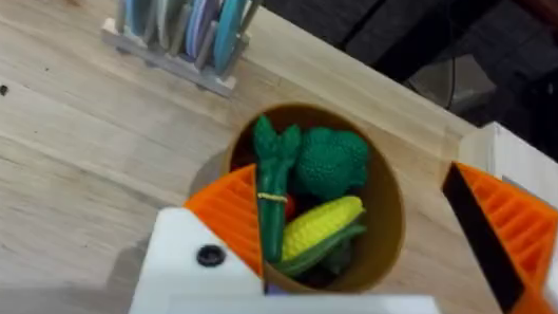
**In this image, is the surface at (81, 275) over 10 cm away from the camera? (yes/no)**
yes

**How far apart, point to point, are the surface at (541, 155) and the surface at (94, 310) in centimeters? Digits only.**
52.1

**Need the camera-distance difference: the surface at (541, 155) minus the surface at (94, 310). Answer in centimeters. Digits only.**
23.8

